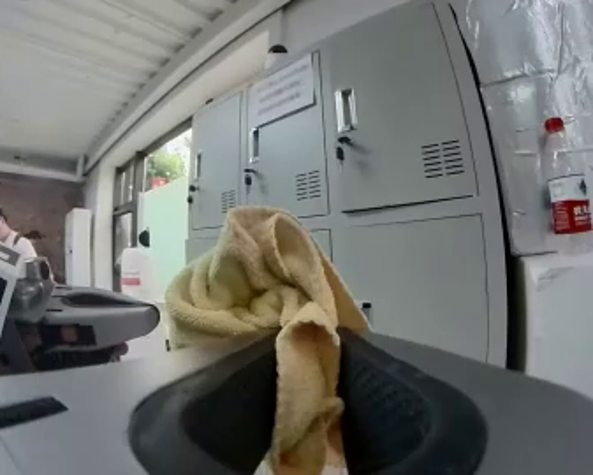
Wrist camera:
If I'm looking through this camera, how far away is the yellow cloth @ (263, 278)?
111 mm
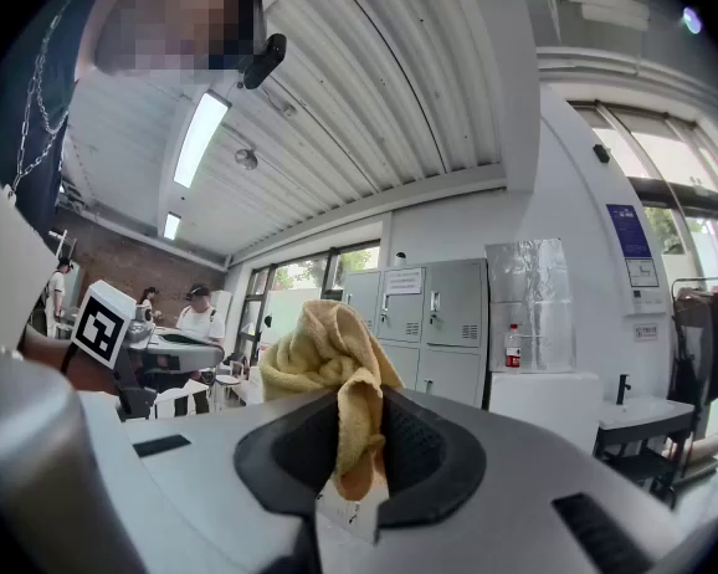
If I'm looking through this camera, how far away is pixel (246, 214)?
2589 mm
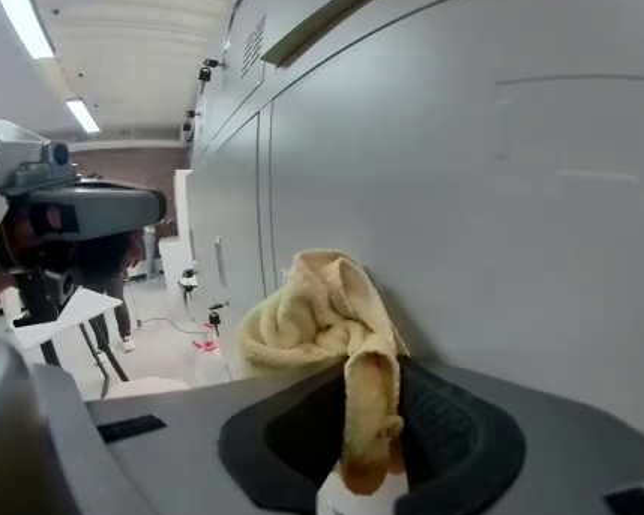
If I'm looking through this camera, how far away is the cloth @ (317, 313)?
113 mm
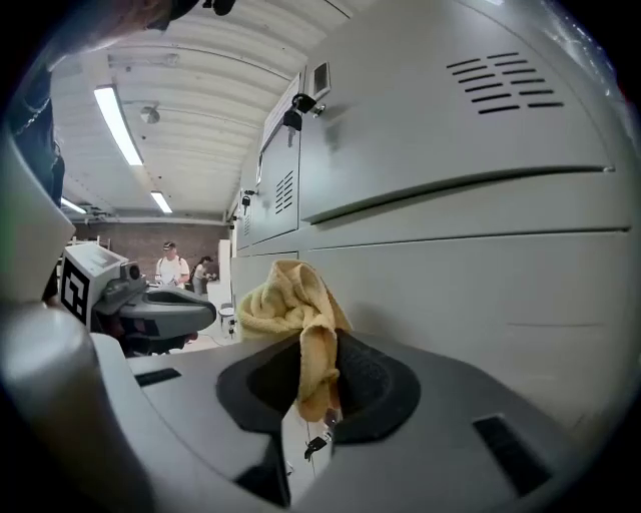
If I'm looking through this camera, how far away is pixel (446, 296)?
75 mm
